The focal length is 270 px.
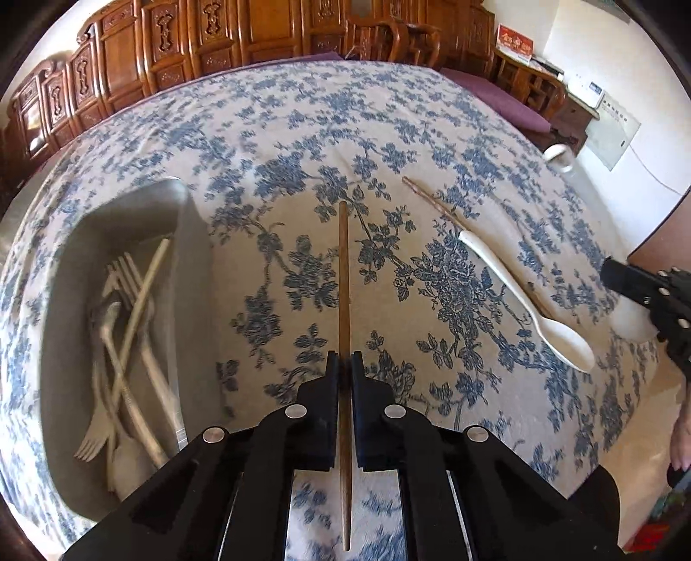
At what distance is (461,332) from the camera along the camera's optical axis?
16.1 cm

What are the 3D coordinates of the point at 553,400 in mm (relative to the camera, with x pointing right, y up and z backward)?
(154, -79, -139)

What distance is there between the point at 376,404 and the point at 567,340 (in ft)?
0.595

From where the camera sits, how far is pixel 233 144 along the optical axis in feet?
0.802

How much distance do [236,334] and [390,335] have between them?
9.4 centimetres

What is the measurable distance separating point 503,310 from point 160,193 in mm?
262

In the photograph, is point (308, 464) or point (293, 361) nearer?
point (308, 464)

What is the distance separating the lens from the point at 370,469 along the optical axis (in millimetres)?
66

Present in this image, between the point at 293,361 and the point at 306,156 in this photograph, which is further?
the point at 306,156

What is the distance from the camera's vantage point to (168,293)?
0.513ft

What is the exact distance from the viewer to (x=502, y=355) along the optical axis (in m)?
0.155

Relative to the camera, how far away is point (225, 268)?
17.2 centimetres

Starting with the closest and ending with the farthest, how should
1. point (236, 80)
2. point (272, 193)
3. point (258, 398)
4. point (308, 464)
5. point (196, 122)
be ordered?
point (308, 464) → point (258, 398) → point (272, 193) → point (196, 122) → point (236, 80)

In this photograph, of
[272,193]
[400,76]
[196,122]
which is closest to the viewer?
[272,193]

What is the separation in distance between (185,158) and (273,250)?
19.0 cm

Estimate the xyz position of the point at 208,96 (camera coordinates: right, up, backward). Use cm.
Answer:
(-24.5, 35.3, -33.0)

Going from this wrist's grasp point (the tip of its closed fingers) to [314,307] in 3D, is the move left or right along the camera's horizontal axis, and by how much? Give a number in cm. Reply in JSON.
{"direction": "left", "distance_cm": 1.9}

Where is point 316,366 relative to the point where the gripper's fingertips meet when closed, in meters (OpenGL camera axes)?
(-0.016, -0.006, -0.016)

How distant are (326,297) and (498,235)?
163 millimetres

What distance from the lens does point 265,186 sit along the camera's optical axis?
0.684ft

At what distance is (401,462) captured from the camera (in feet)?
0.205

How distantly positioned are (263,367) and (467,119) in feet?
1.450

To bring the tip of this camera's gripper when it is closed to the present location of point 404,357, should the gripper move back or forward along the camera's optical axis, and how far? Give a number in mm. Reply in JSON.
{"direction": "forward", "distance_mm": 21}

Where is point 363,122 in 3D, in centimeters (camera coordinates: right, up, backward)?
(2.2, 20.9, -27.6)

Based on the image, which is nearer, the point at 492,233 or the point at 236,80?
the point at 492,233

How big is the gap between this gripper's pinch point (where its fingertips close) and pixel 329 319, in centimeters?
3.6

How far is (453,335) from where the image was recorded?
0.160 metres
